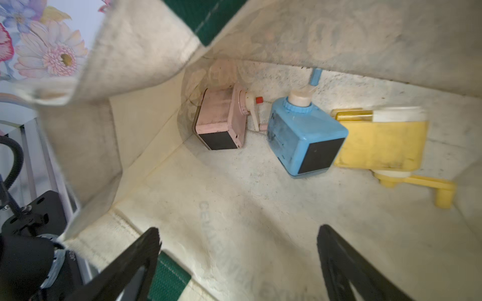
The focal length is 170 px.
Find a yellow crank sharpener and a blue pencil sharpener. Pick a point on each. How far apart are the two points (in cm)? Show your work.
Yellow crank sharpener: pixel (384, 145), depth ≈ 17.1 cm
Blue pencil sharpener: pixel (307, 136), depth ≈ 16.0 cm
Gap in the image plane ≈ 8.4 cm
Depth gap = 17.1 − 16.0 = 1.1 cm
Total distance = √(gap in the image plane² + depth gap²) = √(8.4² + 1.1²) = 8.5 cm
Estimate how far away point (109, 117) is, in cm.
9.4
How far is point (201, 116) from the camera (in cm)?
21.7
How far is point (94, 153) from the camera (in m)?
0.09
